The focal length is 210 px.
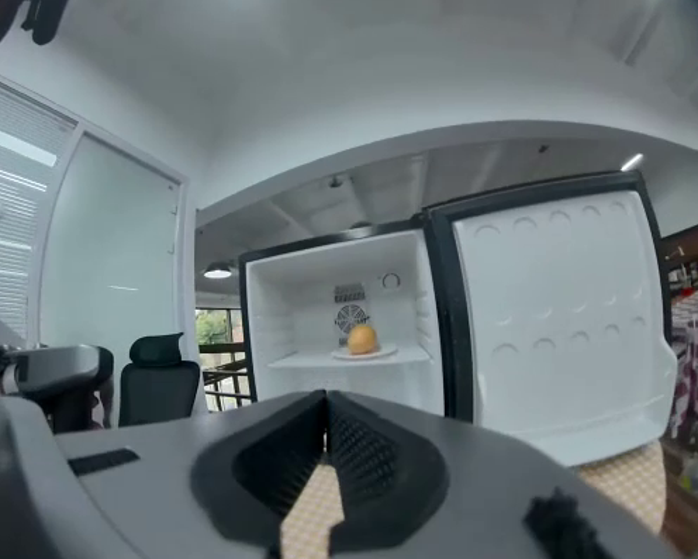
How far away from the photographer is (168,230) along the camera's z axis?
4.179 feet

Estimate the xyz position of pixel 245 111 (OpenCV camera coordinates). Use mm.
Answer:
(-992, -1692, 1660)

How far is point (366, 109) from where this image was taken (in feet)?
4.390

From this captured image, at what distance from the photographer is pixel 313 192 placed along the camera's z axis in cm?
301.8

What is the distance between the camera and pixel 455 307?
0.951 ft

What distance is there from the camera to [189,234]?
1.423 m

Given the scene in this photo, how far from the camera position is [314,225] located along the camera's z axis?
3.806m

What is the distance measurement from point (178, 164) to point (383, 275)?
200.3 cm

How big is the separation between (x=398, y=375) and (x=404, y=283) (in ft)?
0.813

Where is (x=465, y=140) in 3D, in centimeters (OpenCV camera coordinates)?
(85.1, -99.7, 129.8)

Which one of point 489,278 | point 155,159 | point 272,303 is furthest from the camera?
point 155,159

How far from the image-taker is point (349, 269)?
0.552 metres

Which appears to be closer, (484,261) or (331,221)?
(484,261)

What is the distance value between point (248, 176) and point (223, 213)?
16.69 inches

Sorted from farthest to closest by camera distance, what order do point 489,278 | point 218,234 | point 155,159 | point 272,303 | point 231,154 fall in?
point 218,234, point 231,154, point 155,159, point 272,303, point 489,278

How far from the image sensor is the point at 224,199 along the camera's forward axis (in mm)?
1505

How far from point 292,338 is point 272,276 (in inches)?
7.76

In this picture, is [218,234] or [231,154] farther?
[218,234]

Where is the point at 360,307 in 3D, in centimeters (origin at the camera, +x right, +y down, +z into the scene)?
(3.4, 7.8, 58.8)

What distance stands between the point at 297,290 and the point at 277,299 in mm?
98

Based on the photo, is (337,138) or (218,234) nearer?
(337,138)

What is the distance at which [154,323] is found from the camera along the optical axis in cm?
104.9

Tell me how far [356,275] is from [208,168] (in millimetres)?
2013
